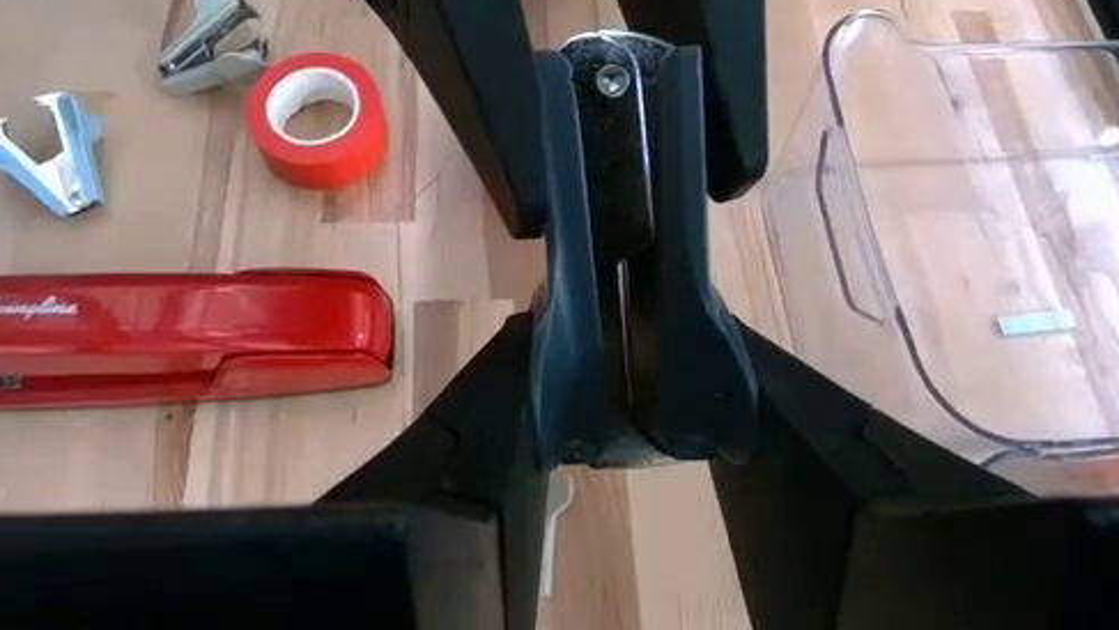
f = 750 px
[request] Measuring x from the photo's centre, increasing to the left, is the orange tape roll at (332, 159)'s horizontal error negative or positive?
[reply] positive
[request] Suppose the orange tape roll and the red stapler switched positions. On which side of the red stapler would the orange tape roll then be, left or right?
[reply] left
[request] If you counted objects on each side of the photo's vertical midline, which side's count, left or right, would include the red stapler?
[reply] left
[request] Would a line sliding down from the top of the photo reach the red stapler before the orange tape roll?
[reply] no
